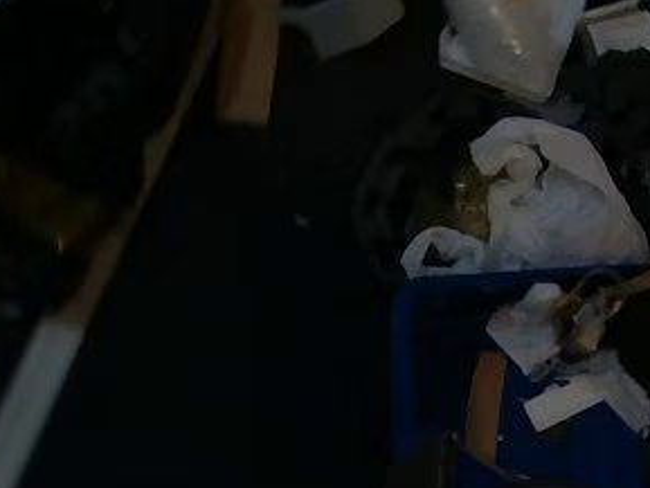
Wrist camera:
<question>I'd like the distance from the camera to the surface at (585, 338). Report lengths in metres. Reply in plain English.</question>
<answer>The z-distance from the camera to the surface at (585, 338) is 0.574 m.</answer>
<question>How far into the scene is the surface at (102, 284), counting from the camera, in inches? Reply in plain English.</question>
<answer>The depth of the surface at (102, 284) is 24.9 in.</answer>
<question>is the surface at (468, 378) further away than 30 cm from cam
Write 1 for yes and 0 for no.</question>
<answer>1</answer>
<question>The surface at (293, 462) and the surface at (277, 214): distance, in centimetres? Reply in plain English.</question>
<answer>In the real scene, the surface at (293, 462) and the surface at (277, 214) are separated by 16.7 cm, point to point.</answer>
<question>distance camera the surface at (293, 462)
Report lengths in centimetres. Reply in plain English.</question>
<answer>Looking through the camera, the surface at (293, 462) is about 61.2 cm away.</answer>
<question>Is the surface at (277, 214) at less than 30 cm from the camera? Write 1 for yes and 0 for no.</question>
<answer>0</answer>
